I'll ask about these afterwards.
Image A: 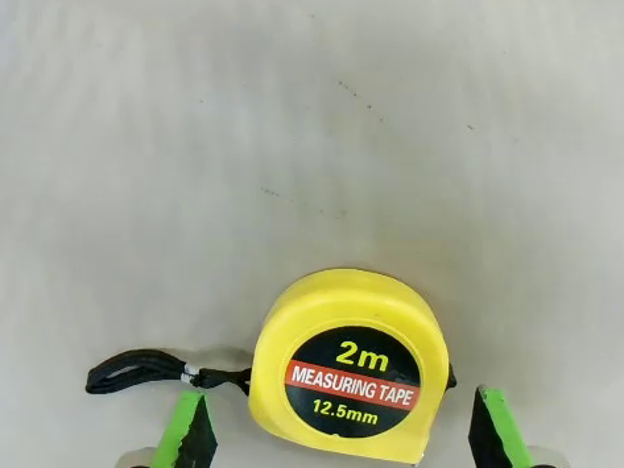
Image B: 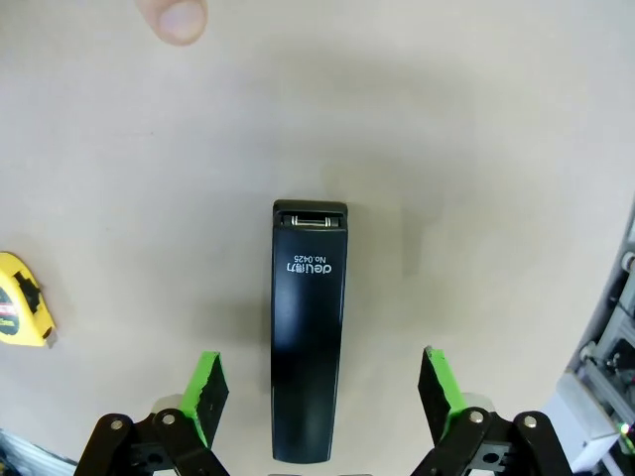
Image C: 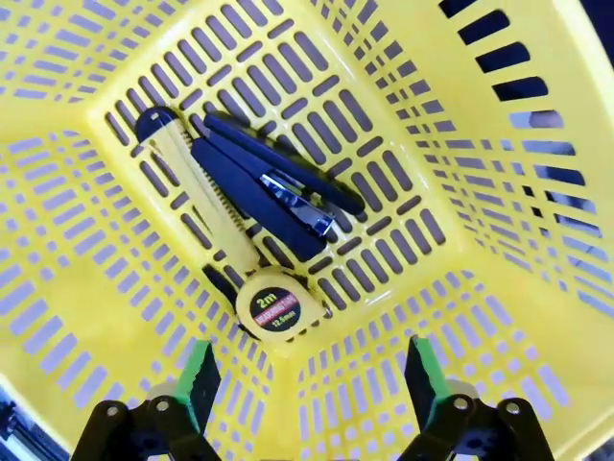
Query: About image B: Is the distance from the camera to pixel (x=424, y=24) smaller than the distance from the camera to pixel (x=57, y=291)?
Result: yep
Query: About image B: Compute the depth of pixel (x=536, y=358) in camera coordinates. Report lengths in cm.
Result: 20.3
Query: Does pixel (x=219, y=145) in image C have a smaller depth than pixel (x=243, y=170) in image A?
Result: nope
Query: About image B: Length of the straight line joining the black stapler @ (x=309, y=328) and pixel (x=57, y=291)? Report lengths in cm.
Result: 15.5
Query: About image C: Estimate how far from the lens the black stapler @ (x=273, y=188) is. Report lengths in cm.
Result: 23.8
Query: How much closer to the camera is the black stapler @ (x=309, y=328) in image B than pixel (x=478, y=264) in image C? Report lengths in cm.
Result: 10.1
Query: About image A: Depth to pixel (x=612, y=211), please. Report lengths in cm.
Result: 13.3
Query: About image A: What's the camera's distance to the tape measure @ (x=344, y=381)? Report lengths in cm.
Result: 13.3
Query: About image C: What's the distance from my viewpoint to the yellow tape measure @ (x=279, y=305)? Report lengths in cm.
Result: 25.9
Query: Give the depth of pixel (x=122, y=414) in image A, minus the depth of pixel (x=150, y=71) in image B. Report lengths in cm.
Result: 3.5
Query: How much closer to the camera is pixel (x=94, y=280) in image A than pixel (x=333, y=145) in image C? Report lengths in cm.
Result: 8.9
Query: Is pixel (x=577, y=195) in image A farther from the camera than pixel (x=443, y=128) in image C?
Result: nope
